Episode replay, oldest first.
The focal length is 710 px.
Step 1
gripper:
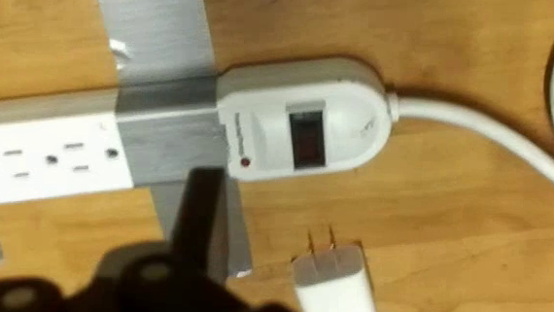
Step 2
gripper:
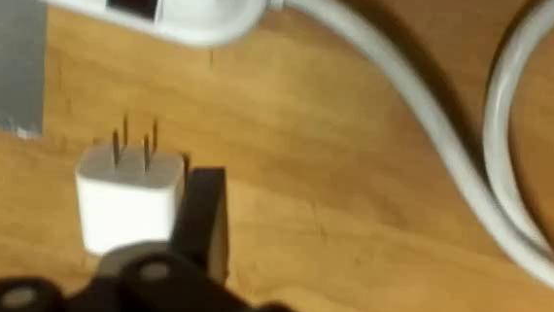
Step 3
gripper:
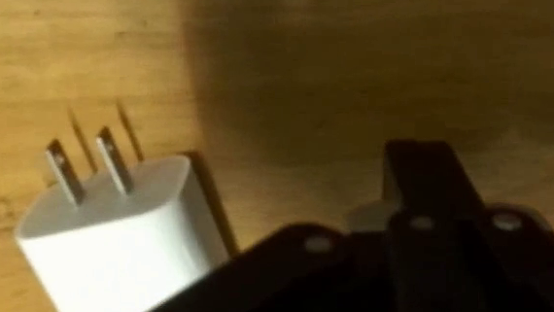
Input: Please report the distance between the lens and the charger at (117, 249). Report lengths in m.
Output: 0.17 m
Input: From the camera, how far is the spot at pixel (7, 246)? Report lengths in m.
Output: 0.20 m
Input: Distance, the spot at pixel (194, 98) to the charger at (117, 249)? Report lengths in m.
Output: 0.04 m
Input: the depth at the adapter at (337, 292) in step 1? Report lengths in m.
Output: 0.40 m
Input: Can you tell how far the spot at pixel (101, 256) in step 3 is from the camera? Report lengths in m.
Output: 0.17 m
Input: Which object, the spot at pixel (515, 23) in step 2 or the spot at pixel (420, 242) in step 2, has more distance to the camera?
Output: the spot at pixel (420, 242) in step 2
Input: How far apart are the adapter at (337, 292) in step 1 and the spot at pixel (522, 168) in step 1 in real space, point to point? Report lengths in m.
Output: 0.12 m
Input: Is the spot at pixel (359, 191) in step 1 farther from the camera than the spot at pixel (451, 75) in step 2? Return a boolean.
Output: true
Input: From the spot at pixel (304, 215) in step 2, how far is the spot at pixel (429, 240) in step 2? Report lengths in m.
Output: 0.06 m
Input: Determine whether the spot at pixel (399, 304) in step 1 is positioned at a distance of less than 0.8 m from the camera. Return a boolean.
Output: true
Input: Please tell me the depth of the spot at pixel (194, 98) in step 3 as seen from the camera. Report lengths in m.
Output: 0.18 m
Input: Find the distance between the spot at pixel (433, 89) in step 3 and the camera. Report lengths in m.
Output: 0.17 m
